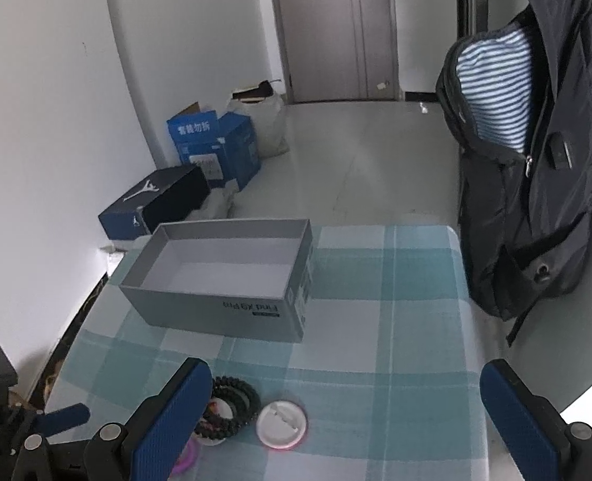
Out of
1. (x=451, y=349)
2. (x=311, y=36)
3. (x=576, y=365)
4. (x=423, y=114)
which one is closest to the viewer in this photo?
(x=451, y=349)

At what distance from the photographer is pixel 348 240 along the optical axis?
36.0 cm

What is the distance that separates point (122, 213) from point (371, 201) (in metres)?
0.864

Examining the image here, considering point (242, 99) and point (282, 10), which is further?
point (282, 10)

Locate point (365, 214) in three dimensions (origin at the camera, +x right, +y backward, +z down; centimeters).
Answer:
(23.9, -110.9, -9.2)

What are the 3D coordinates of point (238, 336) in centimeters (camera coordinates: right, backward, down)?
(-5.5, -28.9, 8.7)

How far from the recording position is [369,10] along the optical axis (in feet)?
5.728

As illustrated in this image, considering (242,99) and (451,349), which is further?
(242,99)

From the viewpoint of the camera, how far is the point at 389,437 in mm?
192

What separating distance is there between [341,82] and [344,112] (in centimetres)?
35.2

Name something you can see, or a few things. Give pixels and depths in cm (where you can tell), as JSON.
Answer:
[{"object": "black backpack", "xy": [530, 197], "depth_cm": 27.7}, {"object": "pin badge", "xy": [282, 424], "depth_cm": 21.7}, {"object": "grey box", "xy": [224, 292]}]

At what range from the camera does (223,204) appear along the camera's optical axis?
3.816 feet

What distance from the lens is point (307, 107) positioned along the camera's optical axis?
220.5 centimetres

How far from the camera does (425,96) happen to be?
1999mm

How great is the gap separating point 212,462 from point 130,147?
1198 mm

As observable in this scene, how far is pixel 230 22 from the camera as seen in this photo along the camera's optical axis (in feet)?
5.246

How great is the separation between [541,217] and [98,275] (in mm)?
1224

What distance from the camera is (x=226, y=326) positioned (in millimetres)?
280
